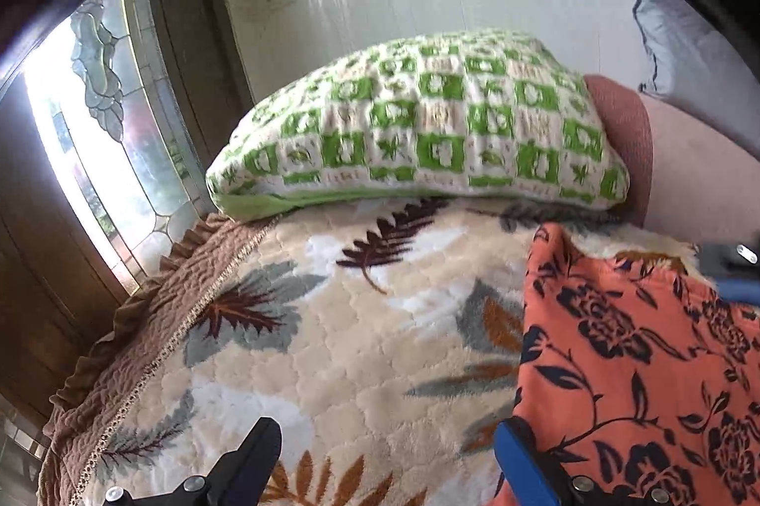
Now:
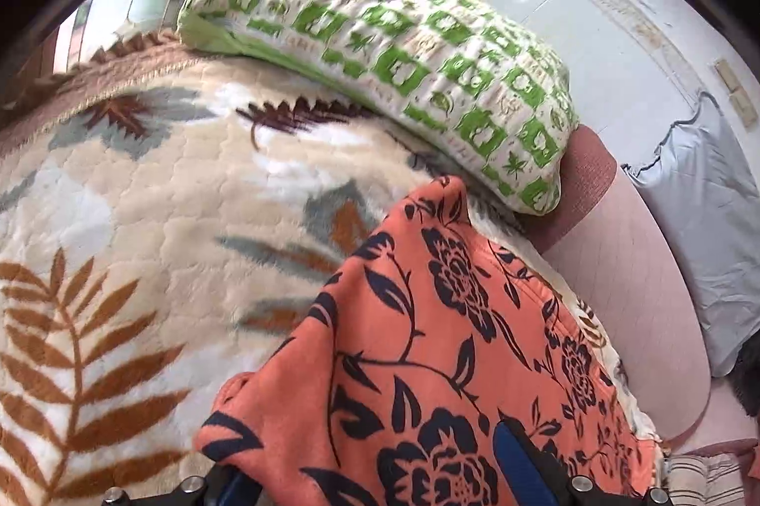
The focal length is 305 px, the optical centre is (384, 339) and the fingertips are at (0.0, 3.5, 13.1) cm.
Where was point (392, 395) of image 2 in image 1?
[597, 457]
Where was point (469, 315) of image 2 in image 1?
[627, 352]
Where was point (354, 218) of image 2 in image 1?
[499, 313]
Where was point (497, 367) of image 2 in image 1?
[664, 380]
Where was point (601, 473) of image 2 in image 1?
out of view
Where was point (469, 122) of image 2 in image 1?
[524, 161]
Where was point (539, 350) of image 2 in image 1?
[688, 334]
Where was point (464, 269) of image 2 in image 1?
[603, 306]
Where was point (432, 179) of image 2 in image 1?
[531, 233]
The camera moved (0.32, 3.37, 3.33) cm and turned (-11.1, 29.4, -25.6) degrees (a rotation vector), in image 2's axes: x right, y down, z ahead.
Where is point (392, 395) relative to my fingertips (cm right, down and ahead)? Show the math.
In image 1: (597, 457)
Lens distortion: too large to triangulate
Depth ≈ 12.4 cm
Right of the camera = (x - centre x) * depth / focal length = (392 - 384) * 12.4 / 305 = 0.3 cm
Down from the camera = (y - centre y) * depth / focal length = (395 - 339) * 12.4 / 305 = 2.3 cm
From the fingertips = (right, down, depth) - fingertips = (0.3, 2.3, 12.4) - (0.0, 3.5, 13.1) = (0.3, -1.2, -0.7) cm
Between the fingers? maybe
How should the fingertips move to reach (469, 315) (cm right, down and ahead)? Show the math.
In image 1: (627, 352)
Lens distortion: too large to triangulate
Depth ≈ 17.3 cm
Right of the camera ≈ 5.0 cm
Down from the camera ≈ -1.4 cm
From the fingertips = (right, down, depth) - fingertips = (5.0, -1.4, 17.3) - (0.0, 3.5, 13.1) = (5.0, -4.9, 4.2) cm
Between the fingers? no
